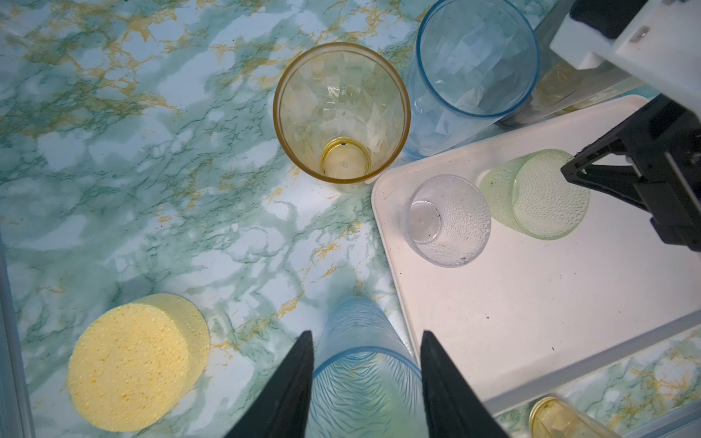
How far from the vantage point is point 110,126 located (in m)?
0.27

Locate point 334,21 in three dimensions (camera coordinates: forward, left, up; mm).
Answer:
(302, 39, 210)

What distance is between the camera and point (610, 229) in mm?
300

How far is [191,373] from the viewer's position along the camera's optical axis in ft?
0.76

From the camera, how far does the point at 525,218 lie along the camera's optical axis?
210mm

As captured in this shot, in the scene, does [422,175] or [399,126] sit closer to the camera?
[399,126]

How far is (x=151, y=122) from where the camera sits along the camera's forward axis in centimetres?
27.4

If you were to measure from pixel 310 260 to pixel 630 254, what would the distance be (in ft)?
1.26

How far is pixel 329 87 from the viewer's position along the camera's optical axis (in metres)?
0.18

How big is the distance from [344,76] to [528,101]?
0.19m

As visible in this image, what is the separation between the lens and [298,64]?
0.15m

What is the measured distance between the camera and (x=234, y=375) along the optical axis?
25.8 cm

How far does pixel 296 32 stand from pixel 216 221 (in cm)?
22.8

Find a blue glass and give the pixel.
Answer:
(366, 379)

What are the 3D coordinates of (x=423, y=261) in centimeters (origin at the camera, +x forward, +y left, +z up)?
(28.1, -6.6, -6.2)

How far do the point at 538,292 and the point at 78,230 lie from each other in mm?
511

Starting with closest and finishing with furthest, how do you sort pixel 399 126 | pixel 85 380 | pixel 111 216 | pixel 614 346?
pixel 399 126 → pixel 85 380 → pixel 111 216 → pixel 614 346

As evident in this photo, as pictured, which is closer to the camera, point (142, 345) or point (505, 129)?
point (142, 345)
